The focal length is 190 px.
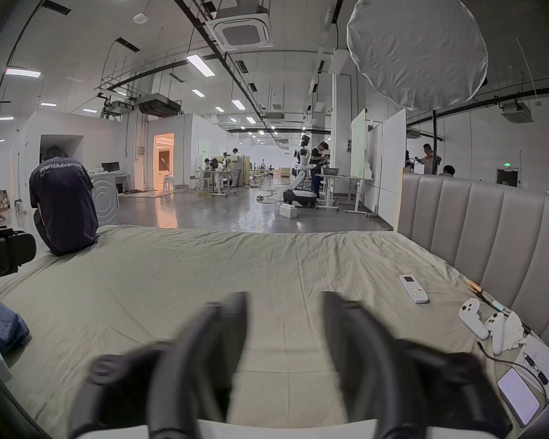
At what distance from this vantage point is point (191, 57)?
301.8 cm

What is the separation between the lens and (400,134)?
2160mm

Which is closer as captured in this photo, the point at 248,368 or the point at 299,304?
the point at 248,368

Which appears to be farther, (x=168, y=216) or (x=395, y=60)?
(x=168, y=216)

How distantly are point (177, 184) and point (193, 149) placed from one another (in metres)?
1.470

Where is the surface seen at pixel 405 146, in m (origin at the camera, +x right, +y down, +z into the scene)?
(1.722, -0.958, 2.050)

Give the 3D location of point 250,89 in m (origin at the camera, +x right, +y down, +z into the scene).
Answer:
(-1.054, -5.223, 6.644)

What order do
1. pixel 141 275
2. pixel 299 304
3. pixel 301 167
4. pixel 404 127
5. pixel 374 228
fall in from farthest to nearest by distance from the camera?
pixel 301 167 > pixel 374 228 > pixel 404 127 > pixel 141 275 > pixel 299 304

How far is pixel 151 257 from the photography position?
2.221ft

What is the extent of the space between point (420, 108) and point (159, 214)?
431.8 centimetres

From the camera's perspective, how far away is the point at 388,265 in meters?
0.624

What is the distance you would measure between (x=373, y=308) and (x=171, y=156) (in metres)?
8.033

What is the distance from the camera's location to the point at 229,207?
423.5 centimetres

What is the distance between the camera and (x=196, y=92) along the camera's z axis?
6084 mm

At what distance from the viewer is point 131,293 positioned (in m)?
0.441

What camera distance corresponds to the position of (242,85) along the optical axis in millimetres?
6210

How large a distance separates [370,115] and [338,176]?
11.204 feet

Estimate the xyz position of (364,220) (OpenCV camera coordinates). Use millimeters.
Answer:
(1582, 23, 3184)

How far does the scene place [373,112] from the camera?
5.256 metres

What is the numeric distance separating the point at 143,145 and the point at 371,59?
26.795 feet

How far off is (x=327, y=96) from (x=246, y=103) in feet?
10.650

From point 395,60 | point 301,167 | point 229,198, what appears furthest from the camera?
point 229,198

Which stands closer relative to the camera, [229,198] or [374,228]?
[374,228]
